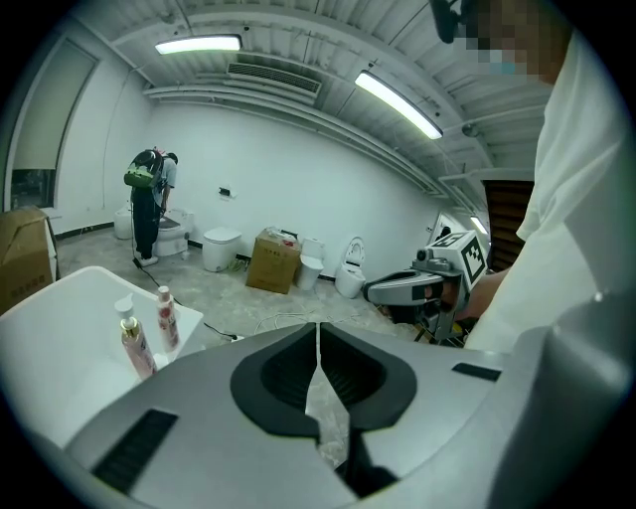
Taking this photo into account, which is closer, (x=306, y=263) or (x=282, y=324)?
(x=282, y=324)

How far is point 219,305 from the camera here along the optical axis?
4.130 ft

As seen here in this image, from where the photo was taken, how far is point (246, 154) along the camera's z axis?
1961 mm

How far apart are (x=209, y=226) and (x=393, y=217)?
3.393 metres

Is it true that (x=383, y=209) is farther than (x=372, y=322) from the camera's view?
Yes

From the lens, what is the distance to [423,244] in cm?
324.9

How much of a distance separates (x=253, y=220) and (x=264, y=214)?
0.202m

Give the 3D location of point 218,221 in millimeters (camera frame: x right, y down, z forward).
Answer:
(-1606, -522, 2143)

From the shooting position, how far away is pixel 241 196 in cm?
213.5

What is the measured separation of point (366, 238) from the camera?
9.264ft

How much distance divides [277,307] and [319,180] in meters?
2.013

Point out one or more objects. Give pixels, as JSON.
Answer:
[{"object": "slim bottle", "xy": [166, 319]}, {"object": "pump bottle", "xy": [133, 344]}, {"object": "person", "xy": [148, 205]}]

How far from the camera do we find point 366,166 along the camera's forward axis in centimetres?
242.7

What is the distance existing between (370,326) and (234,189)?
2.834 meters

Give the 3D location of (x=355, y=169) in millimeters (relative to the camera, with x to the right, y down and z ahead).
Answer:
(660, -1480, 2404)

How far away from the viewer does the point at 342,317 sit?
6.095ft

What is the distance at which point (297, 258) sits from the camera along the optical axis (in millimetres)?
1805

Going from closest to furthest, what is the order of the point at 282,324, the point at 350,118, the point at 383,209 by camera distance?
the point at 282,324 → the point at 350,118 → the point at 383,209
